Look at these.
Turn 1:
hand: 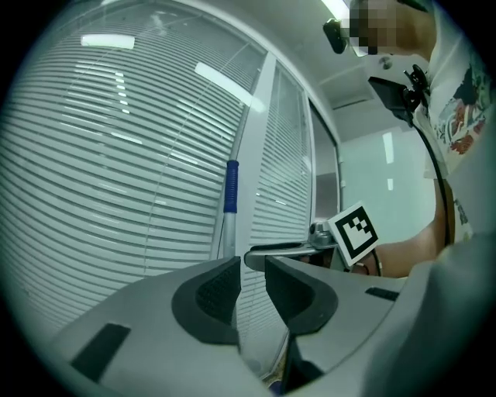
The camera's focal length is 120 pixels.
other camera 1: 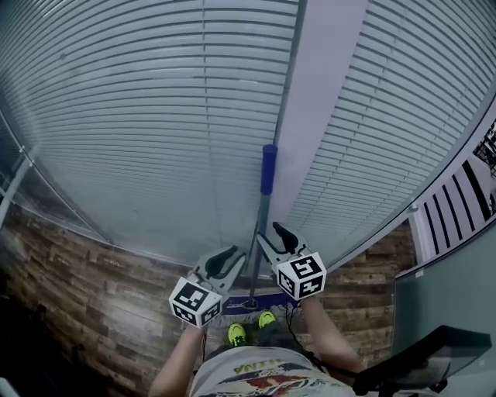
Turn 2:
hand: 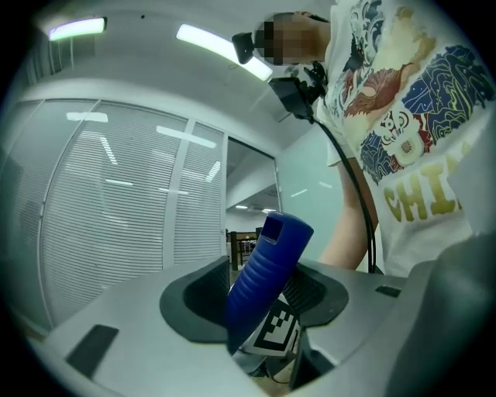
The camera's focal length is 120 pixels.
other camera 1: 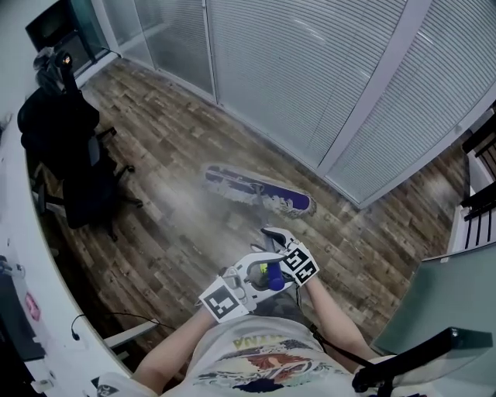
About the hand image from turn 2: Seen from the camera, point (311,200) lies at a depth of 56.1 inches.
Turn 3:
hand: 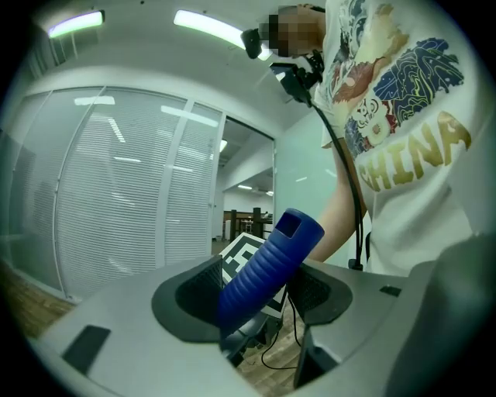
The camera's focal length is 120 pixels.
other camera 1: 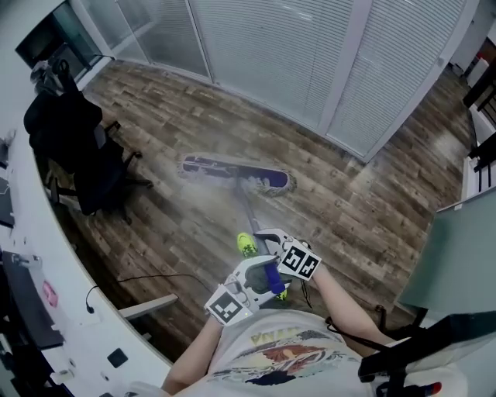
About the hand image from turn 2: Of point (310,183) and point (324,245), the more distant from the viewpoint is point (310,183).
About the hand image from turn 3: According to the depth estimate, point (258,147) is 129.4 inches from the camera.
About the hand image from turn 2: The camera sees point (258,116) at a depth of 81.9 inches.
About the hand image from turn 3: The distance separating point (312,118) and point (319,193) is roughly 40.9 inches.
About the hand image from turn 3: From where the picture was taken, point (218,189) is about 196.4 inches away.
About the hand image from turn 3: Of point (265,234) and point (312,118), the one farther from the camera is point (265,234).
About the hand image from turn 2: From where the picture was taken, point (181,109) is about 43.6 inches away.
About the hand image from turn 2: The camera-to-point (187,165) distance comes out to 41.1 inches.
